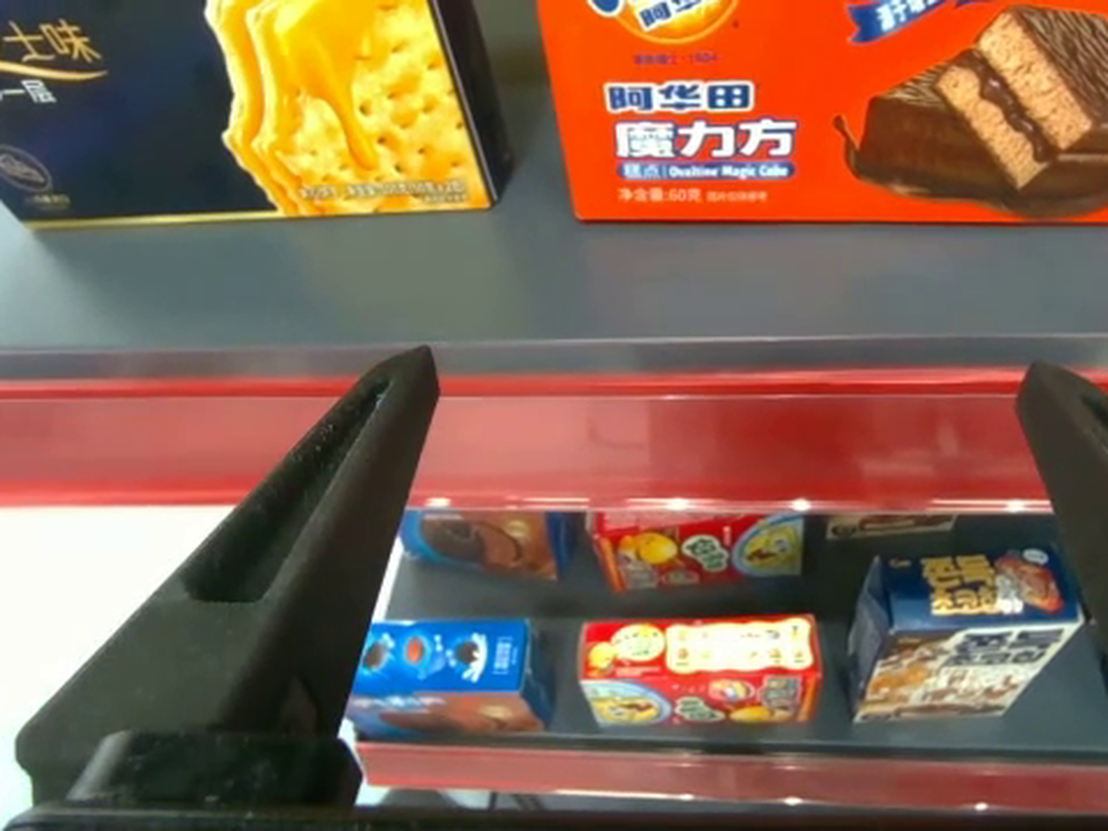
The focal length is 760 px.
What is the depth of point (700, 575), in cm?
56.6
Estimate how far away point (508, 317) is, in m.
0.210
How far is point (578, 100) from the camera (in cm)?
20.5
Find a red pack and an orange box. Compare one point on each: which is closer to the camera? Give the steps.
Red pack: at (709, 670), depth ≈ 46.7 cm
Orange box: at (876, 111), depth ≈ 20.6 cm
Depths: 20.6 < 46.7
Closer to the camera: orange box
